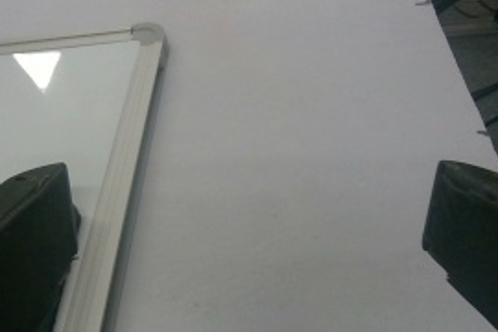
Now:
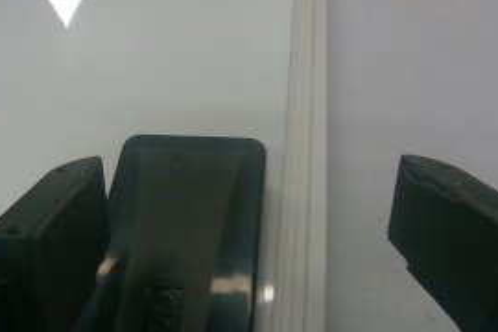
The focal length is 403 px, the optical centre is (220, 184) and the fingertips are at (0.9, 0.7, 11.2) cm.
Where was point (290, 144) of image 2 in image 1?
[107, 182]
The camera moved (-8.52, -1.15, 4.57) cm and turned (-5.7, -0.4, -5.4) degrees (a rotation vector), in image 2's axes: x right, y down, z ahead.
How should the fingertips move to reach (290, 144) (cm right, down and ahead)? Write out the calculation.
In image 1: (107, 182)
Lens distortion: small
With the camera's turn undone = (107, 182) rotated by (5.7, 0.4, 5.4) degrees = (112, 131)
Parallax in x = 112 − 290 = -178 px
Pixels from centre = 112 − 220 = -108 px
Depth = (focal length × move right − pixels from centre × move ahead) ÷ parallax = (403 × (-8.52) − (-108) × 4.57) ÷ (-178) = (-3433.56 − (-493.56)) ÷ (-178) = -2940 ÷ (-178) = 16.5 cm
Right of the camera = (x − centre x) × depth ÷ focal length = (290 − 220) × 16.5 ÷ 403 = 2.9 cm
Down from the camera = (y − centre y) × depth ÷ focal length = (144 − 184) × 16.5 ÷ 403 = -1.6 cm
Offset = (right, down, depth) − fingertips = (2.9, -1.6, 16.5) − (0.9, 0.7, 11.2) = (2.0, -2.3, 5.3) cm
Between the fingers? no
